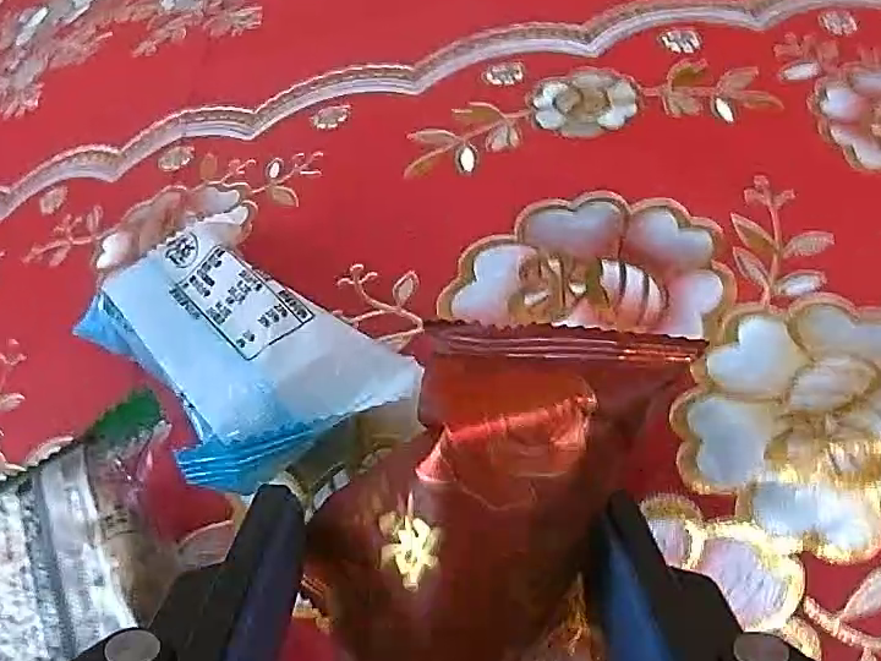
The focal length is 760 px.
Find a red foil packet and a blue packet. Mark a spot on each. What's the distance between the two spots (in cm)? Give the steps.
Red foil packet: pixel (470, 524), depth ≈ 10.2 cm
Blue packet: pixel (237, 347), depth ≈ 13.9 cm
Gap in the image plane ≈ 4.9 cm
Depth gap = 13.9 - 10.2 = 3.7 cm
Straight-line distance = √(gap in the image plane² + depth gap²) = √(4.9² + 3.7²) = 6.1 cm
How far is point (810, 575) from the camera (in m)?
0.11
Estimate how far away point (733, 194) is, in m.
0.16
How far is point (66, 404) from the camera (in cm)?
17.5
